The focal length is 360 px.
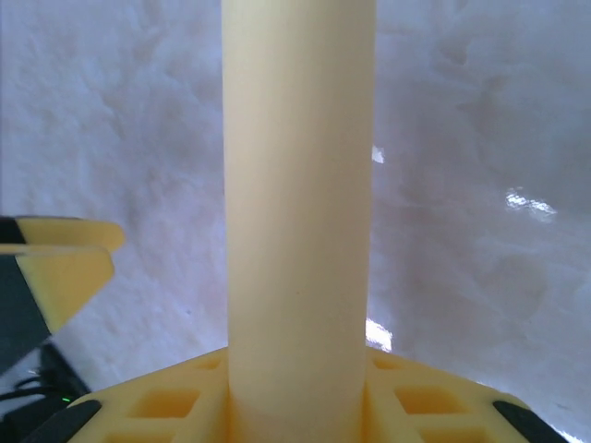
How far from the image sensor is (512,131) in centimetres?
14.0

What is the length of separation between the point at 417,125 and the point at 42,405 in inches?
17.03

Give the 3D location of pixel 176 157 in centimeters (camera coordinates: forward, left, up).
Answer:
(25.8, 8.5, 4.8)

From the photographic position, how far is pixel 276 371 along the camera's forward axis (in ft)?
0.20

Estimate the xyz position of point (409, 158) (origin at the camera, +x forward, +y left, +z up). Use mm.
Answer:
(164, -51, 30)

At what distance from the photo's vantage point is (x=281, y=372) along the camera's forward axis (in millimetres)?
62

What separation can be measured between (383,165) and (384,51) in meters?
0.05

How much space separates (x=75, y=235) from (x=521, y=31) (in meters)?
0.26

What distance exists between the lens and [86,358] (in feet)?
1.23

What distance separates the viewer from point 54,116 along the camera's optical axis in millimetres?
365

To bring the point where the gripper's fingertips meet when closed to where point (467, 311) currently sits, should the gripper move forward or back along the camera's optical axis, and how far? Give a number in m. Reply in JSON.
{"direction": "forward", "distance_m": 0.062}

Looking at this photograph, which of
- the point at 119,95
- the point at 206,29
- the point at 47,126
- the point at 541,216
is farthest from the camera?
the point at 47,126

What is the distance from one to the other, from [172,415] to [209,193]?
0.18 m

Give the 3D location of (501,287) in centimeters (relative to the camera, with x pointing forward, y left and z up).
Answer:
(14.7, -8.4, -2.5)

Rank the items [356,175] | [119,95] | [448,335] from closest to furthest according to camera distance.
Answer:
[356,175] → [448,335] → [119,95]

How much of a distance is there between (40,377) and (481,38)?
47.4cm

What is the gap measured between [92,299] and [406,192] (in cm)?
32.4

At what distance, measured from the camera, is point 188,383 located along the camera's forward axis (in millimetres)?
70

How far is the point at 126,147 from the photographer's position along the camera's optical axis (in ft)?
0.96

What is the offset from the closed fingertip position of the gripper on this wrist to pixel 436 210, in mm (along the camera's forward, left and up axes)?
(66, -61, 42)

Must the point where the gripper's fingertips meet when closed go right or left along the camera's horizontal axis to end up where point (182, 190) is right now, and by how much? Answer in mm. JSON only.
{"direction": "left", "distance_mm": 81}

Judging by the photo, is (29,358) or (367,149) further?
(29,358)

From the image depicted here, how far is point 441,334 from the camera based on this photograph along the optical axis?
16.3cm

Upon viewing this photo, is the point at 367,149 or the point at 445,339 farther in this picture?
the point at 445,339

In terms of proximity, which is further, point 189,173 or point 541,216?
point 189,173

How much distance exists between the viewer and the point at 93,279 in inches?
6.18

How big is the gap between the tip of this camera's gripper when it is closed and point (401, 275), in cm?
9.3
